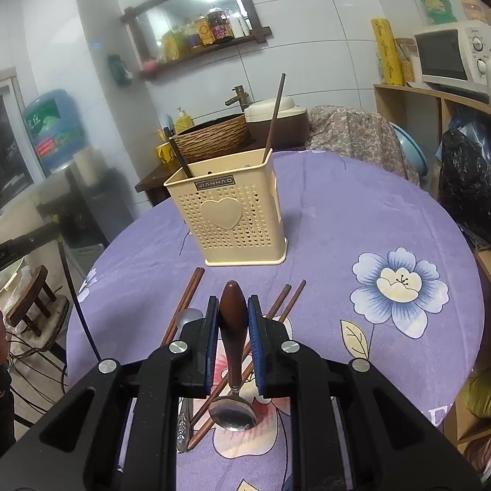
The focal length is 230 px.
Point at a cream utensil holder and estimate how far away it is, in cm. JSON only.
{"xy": [229, 205], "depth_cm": 28.9}
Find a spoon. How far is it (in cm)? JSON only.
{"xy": [231, 411], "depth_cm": 14.2}
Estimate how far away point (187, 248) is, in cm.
43.6
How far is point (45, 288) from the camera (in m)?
0.59
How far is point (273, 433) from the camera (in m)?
0.16
